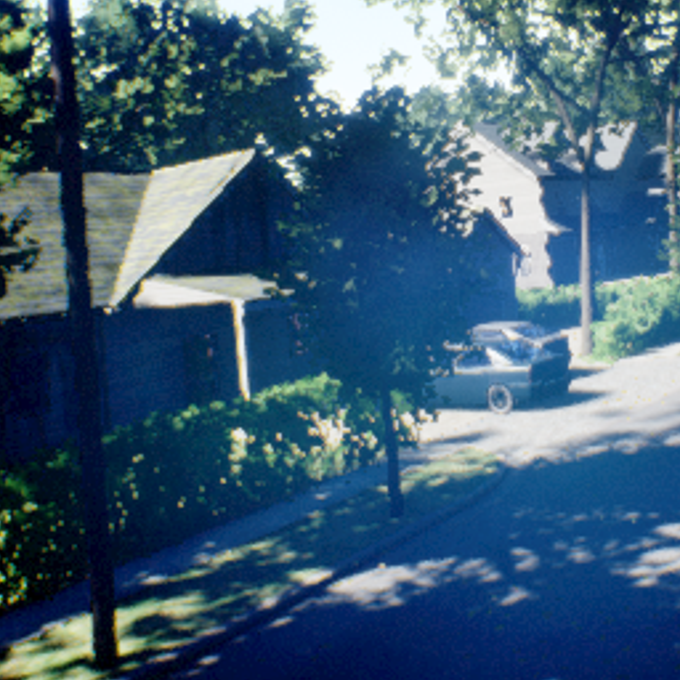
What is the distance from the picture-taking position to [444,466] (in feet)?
52.0

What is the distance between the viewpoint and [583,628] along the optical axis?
29.3ft

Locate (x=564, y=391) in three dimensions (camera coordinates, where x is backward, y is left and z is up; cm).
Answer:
(-2173, -583, -128)

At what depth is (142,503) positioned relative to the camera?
45.5ft

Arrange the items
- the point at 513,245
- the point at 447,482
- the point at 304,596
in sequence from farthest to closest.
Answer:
the point at 513,245
the point at 447,482
the point at 304,596

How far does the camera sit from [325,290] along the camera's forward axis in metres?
12.4

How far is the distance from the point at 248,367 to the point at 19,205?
934cm

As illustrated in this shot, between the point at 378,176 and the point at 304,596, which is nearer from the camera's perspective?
the point at 304,596

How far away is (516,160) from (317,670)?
45.5 m

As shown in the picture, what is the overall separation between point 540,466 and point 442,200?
18.0 feet

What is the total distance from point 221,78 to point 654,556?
7577cm

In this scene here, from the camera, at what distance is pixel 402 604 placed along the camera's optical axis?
10.4 meters

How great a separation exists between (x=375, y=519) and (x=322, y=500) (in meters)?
1.67

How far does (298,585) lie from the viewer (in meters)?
11.3

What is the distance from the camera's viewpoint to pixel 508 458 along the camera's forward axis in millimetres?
16022

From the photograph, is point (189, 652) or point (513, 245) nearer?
point (189, 652)

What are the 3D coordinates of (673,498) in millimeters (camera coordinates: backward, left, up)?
(-12310, -4896, -2276)

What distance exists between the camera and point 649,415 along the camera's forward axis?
57.8 feet

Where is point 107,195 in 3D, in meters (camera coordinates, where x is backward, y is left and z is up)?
(-29.17, 7.32, 4.93)

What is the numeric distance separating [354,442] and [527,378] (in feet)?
16.5

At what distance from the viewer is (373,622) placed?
10.1m

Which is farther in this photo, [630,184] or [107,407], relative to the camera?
[630,184]

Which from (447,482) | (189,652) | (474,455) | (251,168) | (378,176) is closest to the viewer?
(189,652)
